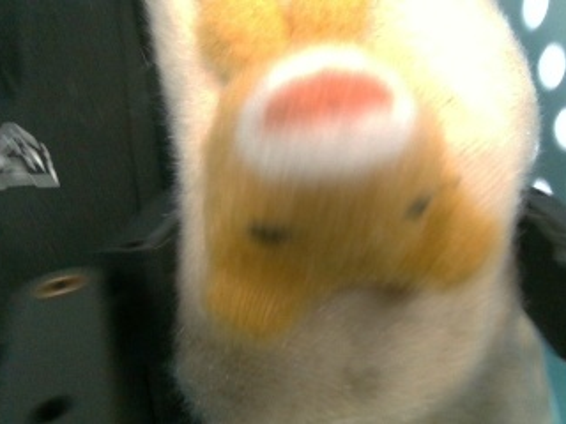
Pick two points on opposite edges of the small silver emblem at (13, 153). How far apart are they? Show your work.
True size ≈ 1.4 cm
Endpoints: (12, 122), (15, 186)
Apparent size = √((15 - 12)² + (186 - 122)²) = 64 px
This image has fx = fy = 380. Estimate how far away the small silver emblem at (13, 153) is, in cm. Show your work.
Depth = focal length · true size / apparent size = 380 · 1.4 / 64 = 8.3 cm
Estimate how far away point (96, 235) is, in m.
0.082
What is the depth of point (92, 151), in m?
0.091
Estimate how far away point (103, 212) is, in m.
0.085
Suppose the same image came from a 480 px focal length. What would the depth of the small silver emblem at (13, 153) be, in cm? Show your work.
Depth = focal length · true size / apparent size = 480 · 1.4 / 64 = 10.5 cm
